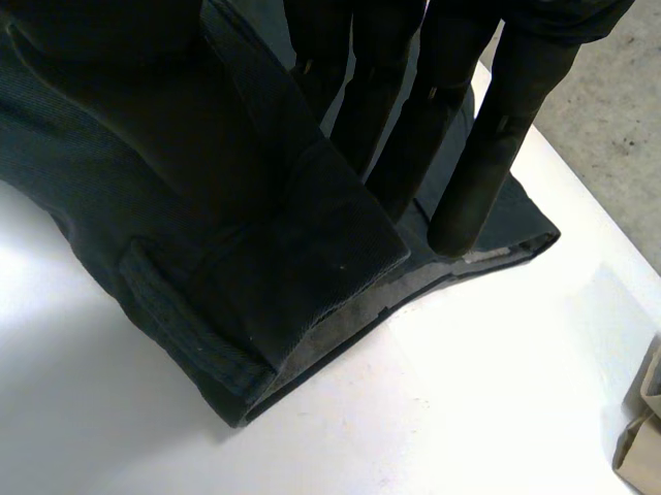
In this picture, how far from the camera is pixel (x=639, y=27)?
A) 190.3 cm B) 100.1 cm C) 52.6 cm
C
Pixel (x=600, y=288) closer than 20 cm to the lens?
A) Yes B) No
B
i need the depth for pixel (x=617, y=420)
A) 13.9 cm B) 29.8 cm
B
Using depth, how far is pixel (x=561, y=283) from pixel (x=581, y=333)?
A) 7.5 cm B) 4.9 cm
B
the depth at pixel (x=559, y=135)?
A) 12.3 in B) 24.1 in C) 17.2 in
B
